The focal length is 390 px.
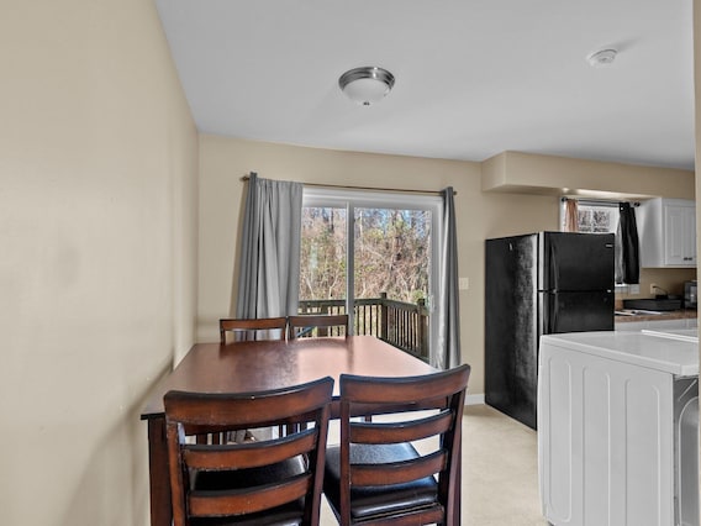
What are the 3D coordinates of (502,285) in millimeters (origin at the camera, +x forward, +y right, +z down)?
(3806, 1478, 221)

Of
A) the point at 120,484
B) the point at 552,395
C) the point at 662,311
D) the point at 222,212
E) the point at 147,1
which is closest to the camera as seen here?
the point at 120,484

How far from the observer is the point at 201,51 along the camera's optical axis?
2015 millimetres

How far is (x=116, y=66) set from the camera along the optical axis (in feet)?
3.81

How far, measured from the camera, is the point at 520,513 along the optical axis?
217 cm

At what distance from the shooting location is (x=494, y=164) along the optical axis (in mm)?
3842

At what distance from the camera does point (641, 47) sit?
1.98 meters

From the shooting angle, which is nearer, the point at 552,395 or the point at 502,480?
the point at 552,395

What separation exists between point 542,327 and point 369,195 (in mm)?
1922

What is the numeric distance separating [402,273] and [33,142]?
135 inches

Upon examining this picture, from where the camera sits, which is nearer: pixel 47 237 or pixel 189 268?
pixel 47 237

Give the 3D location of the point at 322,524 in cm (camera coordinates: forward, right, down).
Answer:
(208, -15, 139)

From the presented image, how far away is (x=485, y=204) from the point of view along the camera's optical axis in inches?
160

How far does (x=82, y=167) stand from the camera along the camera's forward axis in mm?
926

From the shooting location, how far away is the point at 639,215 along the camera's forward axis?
4.44m

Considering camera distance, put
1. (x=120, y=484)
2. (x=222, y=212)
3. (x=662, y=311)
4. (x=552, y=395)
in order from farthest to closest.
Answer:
(x=662, y=311), (x=222, y=212), (x=552, y=395), (x=120, y=484)

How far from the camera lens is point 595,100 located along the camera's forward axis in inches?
102

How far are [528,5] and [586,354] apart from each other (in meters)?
1.55

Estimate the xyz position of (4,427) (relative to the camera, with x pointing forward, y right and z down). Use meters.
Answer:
(0.63, -0.57, 0.27)

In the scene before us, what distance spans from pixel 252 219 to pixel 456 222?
6.62 ft

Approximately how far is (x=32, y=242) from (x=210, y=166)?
2.75 meters

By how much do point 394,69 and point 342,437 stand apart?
6.40 ft
